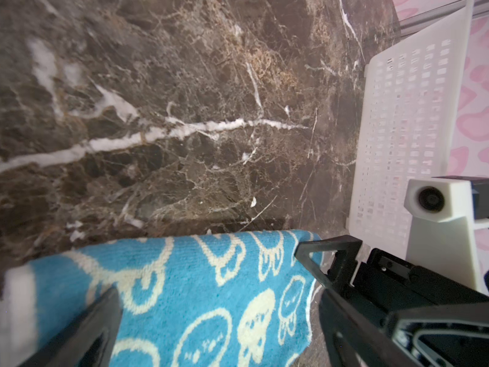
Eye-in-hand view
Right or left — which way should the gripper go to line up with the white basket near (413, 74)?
Right
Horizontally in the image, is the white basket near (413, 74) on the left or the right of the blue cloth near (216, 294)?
Right
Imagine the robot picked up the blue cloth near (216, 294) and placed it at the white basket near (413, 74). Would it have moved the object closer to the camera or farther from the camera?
Farther
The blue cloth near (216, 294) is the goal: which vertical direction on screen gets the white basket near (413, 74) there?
Down
